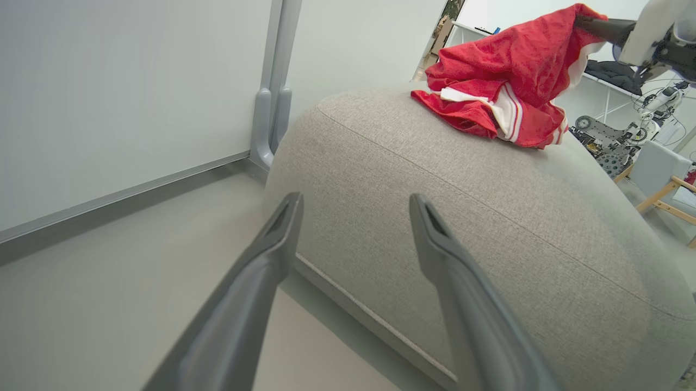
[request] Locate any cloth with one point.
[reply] (499, 60)
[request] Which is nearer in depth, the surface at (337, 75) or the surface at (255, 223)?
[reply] the surface at (255, 223)
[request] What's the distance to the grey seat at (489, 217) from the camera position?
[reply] around 275 mm
